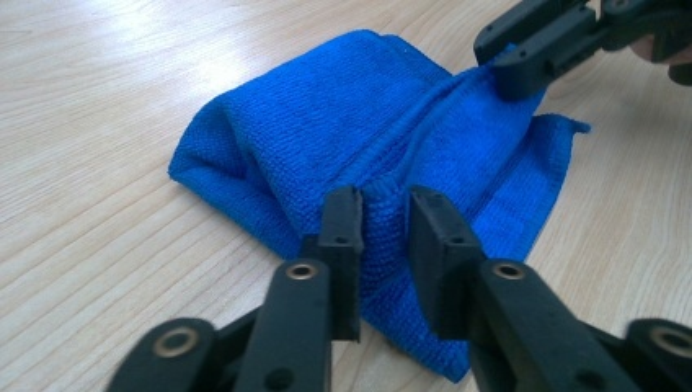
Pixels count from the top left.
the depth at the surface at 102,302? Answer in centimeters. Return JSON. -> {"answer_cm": 12.6}
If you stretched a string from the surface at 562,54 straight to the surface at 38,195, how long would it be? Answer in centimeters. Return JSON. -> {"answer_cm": 22.8}
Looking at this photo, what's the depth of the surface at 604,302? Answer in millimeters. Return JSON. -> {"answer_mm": 145}
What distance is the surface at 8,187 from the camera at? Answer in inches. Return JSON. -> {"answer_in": 6.0}
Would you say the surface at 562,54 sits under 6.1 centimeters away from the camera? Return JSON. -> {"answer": false}
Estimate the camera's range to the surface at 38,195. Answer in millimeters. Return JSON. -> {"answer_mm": 150}
